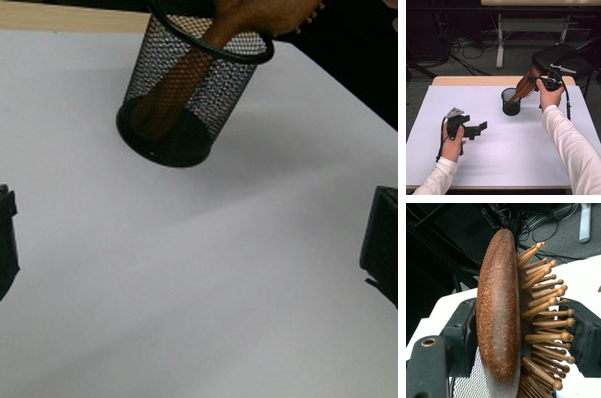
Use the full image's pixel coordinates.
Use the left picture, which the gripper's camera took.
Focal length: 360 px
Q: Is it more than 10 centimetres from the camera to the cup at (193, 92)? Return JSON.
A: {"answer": true}
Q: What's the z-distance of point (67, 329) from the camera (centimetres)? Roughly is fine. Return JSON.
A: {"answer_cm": 17}
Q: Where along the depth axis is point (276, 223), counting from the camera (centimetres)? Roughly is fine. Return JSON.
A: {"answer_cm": 29}
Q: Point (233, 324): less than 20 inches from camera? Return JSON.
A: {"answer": true}
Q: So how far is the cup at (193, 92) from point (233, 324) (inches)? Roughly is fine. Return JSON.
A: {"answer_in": 6}
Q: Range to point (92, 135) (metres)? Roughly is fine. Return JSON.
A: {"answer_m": 0.26}
